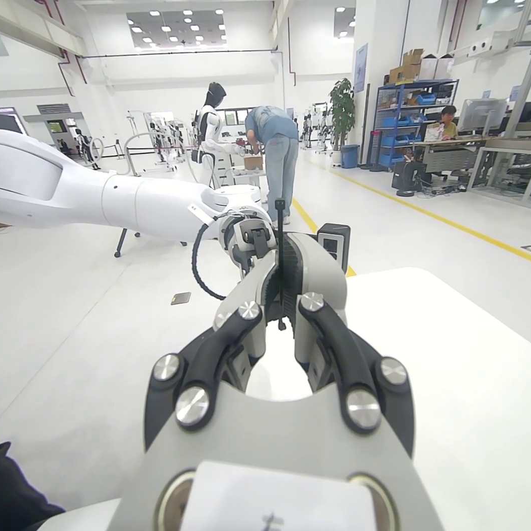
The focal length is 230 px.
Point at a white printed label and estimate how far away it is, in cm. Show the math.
Location: (230, 497)
Opposite edges: (190, 496), (370, 496)
Size in the image = 370 - 190 = 180 px
True size ≈ 3.6 cm
Distance from the camera = focal length × true size / size in the image = 230 × 3.6 / 180 = 4.6 cm
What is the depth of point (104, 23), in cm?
487.0
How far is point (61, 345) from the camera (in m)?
1.331
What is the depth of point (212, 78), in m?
5.598
